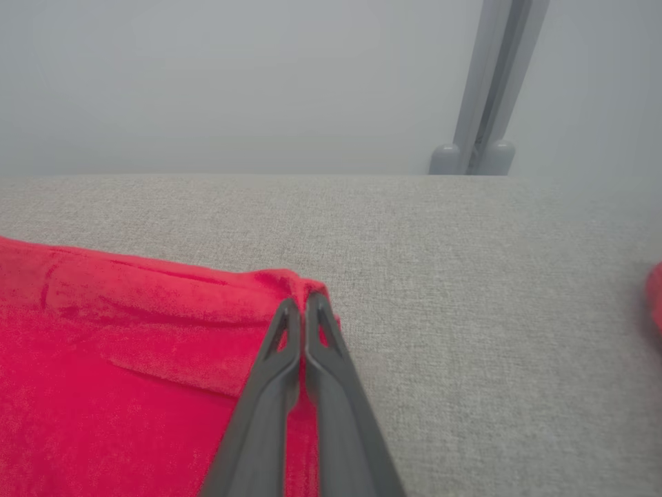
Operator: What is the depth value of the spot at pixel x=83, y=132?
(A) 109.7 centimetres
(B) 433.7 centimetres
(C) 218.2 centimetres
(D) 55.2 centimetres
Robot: D
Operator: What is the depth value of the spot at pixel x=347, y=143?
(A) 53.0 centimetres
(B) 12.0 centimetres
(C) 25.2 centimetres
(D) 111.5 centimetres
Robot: A
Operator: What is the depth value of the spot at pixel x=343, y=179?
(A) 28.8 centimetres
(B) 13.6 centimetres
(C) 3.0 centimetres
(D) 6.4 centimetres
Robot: A
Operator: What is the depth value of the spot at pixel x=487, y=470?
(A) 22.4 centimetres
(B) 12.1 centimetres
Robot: B
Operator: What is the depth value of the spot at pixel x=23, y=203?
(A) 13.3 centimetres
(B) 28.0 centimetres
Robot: B
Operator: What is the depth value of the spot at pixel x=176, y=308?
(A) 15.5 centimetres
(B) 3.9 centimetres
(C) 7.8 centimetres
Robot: A
